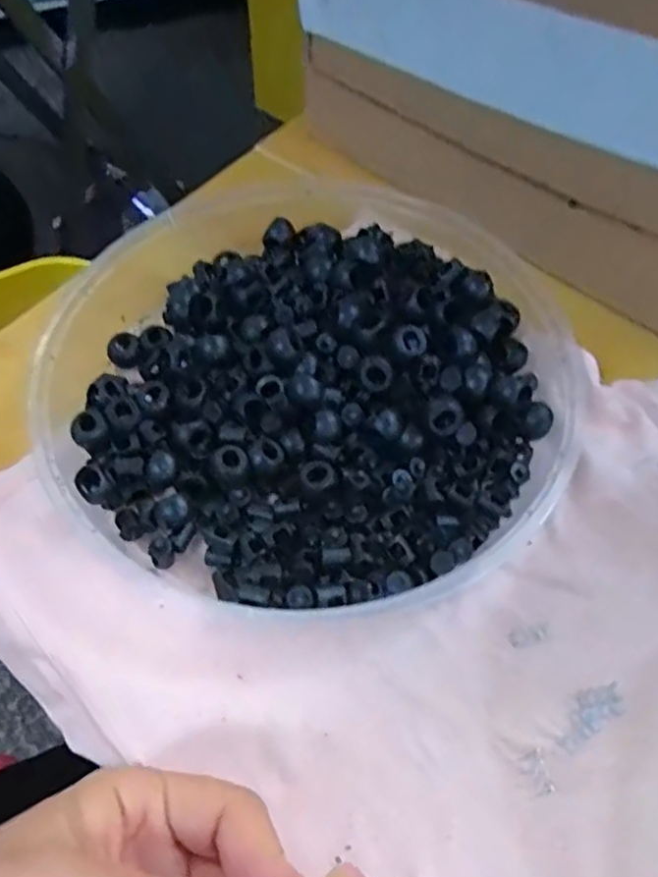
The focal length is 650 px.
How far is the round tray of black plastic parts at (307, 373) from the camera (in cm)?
30.4
